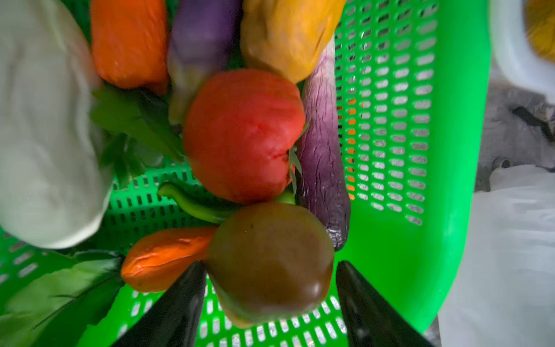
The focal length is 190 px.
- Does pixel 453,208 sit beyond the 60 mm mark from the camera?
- Yes
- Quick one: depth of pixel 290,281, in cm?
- It's roughly 7.8 cm from the lens.
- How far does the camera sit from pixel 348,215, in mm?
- It's roughly 143 mm from the lens.
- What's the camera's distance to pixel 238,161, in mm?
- Estimated at 97 mm.
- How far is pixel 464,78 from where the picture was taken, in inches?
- Roughly 3.7 in from the viewpoint.
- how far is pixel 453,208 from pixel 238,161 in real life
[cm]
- Looks like 11.8 cm.
